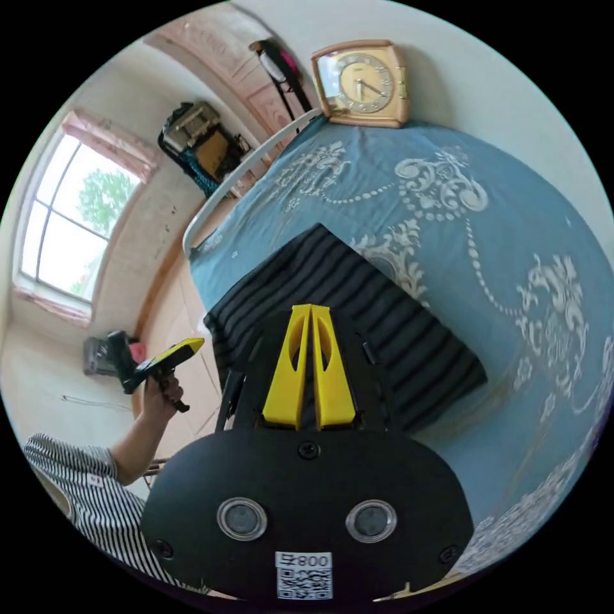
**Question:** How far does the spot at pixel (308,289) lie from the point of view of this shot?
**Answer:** 343 mm.

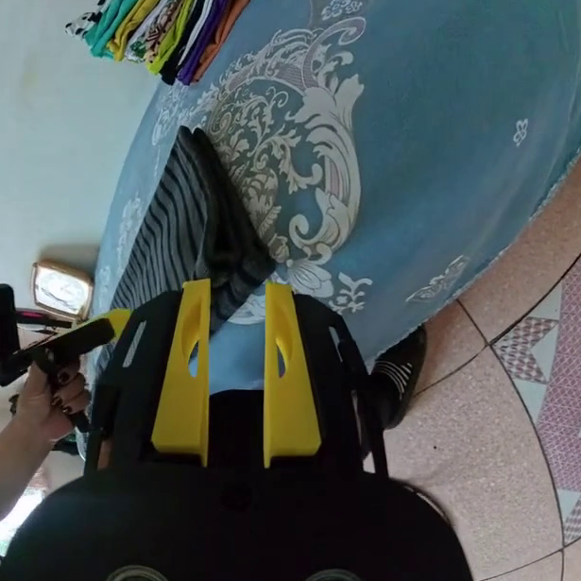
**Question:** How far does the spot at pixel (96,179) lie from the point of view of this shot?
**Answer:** 942 mm.

